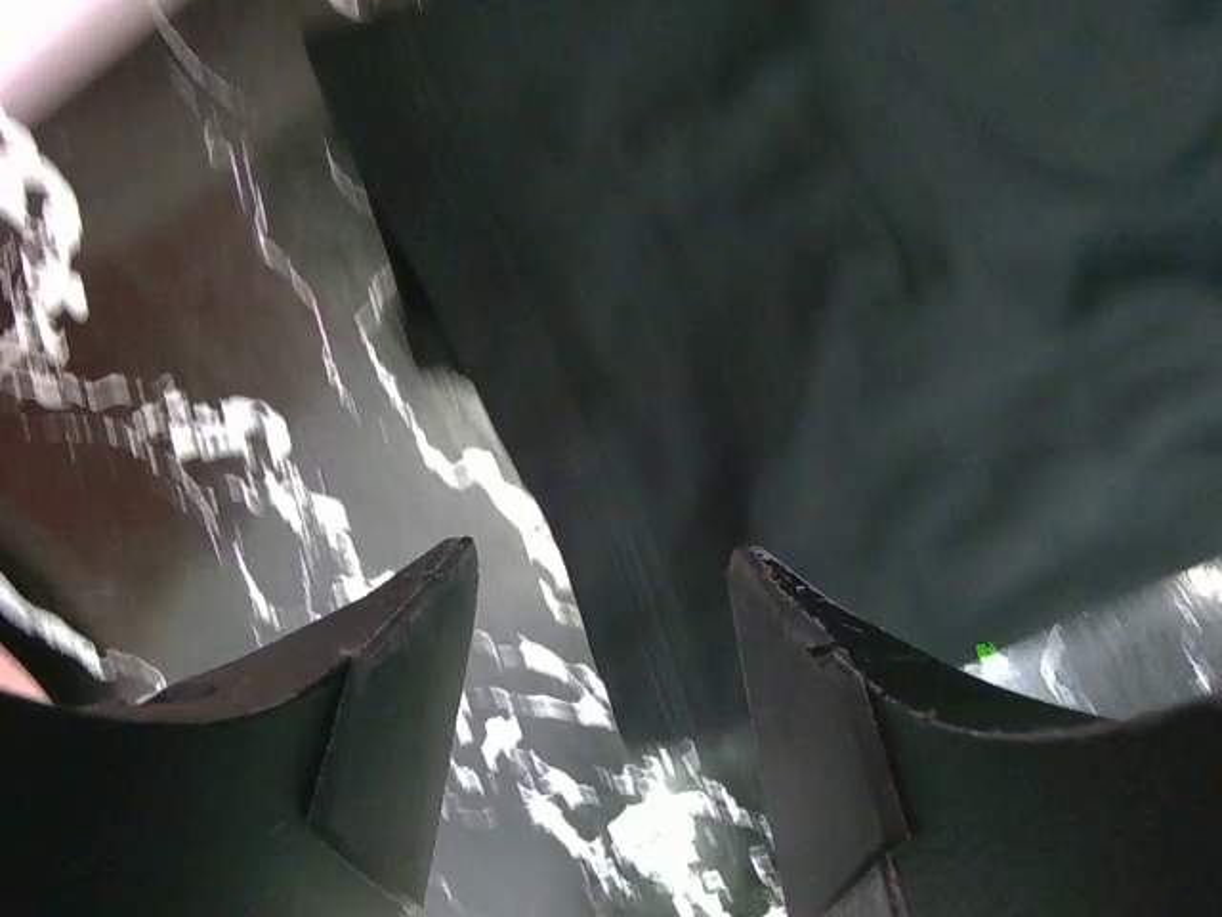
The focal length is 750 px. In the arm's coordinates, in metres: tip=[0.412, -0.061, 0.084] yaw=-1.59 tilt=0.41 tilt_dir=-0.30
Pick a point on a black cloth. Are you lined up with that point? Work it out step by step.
Black cloth: at (842, 285)
Where the gripper would land: (578, 423)
Offset right in the image ~ 0.070 m
Offset up in the image ~ 0.038 m
Image right, in the arm's axes = (cos(yaw), sin(yaw)) = (cos(-1.59), sin(-1.59)) = (-0.019, -1.000)
Image up, in the arm's axes = (-sin(yaw), cos(yaw)) = (1.000, -0.019)
Move = offset right * image right + offset up * image up = 0.070 * (-0.019, -1.000) + 0.038 * (1.000, -0.019) = (0.037, -0.071) m
Goal = tip + move = (0.412, -0.061) + (0.037, -0.071) = (0.449, -0.132) m
Distance to move = sqrt(0.037**2 + (-0.071)**2) = 0.080 m
Lined up (within 0.02 m)? 0.080 >= 0.02, so no
